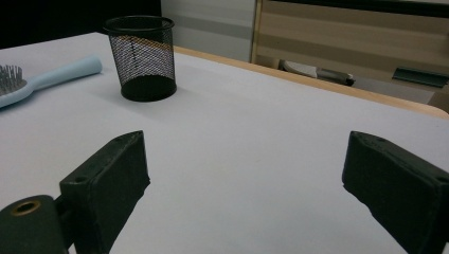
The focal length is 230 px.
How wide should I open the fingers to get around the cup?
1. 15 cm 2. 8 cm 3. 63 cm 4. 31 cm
2
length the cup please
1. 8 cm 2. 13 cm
2
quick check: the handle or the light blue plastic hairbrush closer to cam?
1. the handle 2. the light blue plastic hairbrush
2
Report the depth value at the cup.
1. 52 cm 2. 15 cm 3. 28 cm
3
